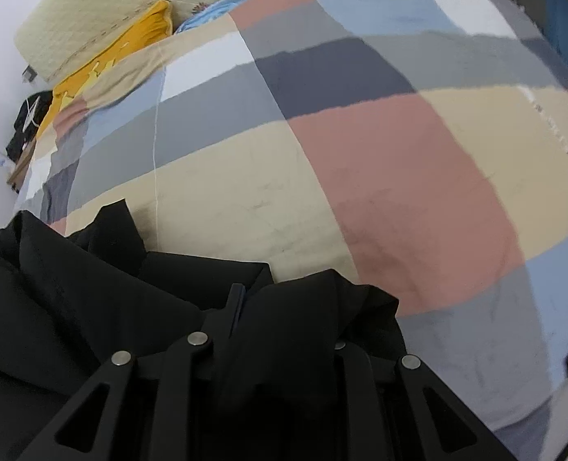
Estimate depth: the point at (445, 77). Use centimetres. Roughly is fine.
About 25 cm

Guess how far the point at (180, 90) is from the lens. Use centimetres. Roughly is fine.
About 37 cm

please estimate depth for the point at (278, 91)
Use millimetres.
About 307 mm

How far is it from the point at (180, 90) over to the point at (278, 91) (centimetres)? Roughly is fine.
About 20 cm

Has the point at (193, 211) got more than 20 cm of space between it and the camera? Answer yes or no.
Yes

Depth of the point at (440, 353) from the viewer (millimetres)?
About 161 mm

